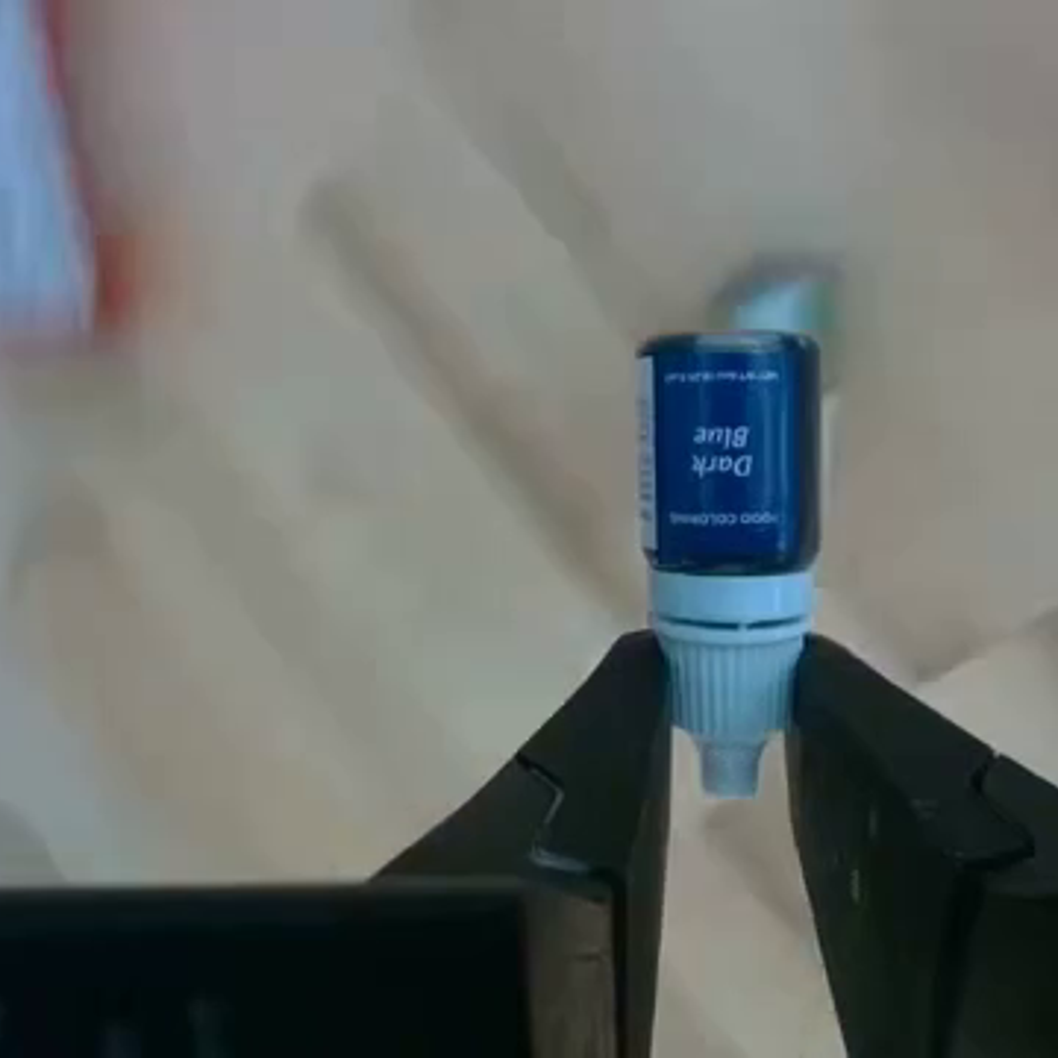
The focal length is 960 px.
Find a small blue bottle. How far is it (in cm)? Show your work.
Position in the image: (727, 383)
Edges: (728, 333), (728, 794)
Size in the image = 794 - 333 = 461 px
Real size ≈ 4.8 cm
Depth = focal length * real size / size in the image = 960 * 4.8 / 461 = 10.0 cm
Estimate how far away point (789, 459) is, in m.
0.095
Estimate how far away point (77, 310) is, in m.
0.185
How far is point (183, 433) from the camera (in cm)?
21.5
